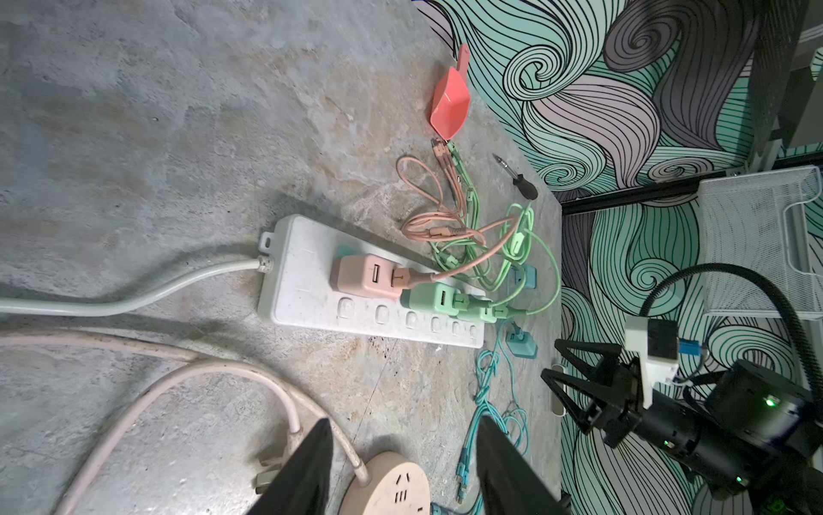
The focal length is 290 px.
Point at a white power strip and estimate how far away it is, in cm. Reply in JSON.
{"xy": [304, 245], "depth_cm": 22.0}
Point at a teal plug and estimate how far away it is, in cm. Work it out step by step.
Location: (521, 344)
Edge pixels: (508, 335), (536, 353)
Apparent size = √((536 − 508)² + (353 − 335)²) = 33 px
True size ≈ 5.6 cm
Distance = focal length × true size / apparent size = 290 × 5.6 / 33 = 49.2 cm
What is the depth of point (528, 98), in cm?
55.9
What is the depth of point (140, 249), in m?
0.176
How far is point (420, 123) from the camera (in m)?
0.384
